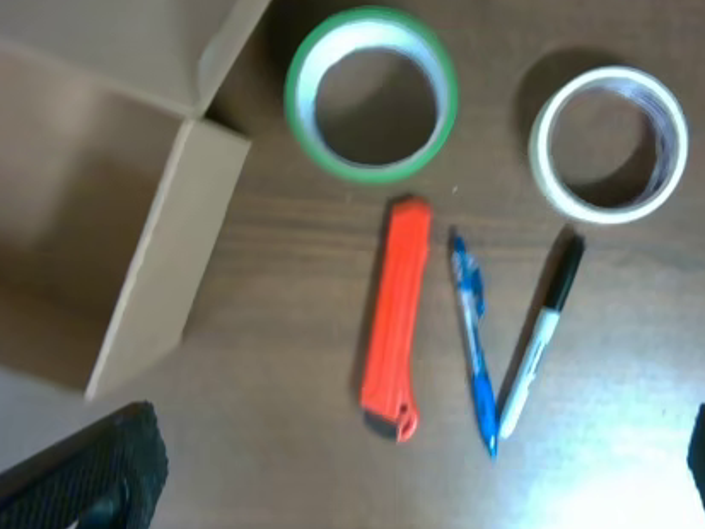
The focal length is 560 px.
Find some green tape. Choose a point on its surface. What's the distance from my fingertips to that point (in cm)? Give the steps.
Where the fingertips would meet: at (430, 431), depth ≈ 9.5 cm
Green tape: at (371, 28), depth ≈ 29.9 cm
Forward = object depth - fingertip depth = 29.9 - 9.5 = 20.4 cm
Right of the fingertips ≈ -3.3 cm
Down from the fingertips ≈ -14.3 cm
Straight-line distance = sqrt(forward^2 + right^2 + down^2) = sqrt(20.4^2 + (-3.3)^2 + (-14.3)^2) = 25.1 cm
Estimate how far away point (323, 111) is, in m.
0.339
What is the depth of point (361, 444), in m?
0.355
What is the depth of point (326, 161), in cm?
29.4
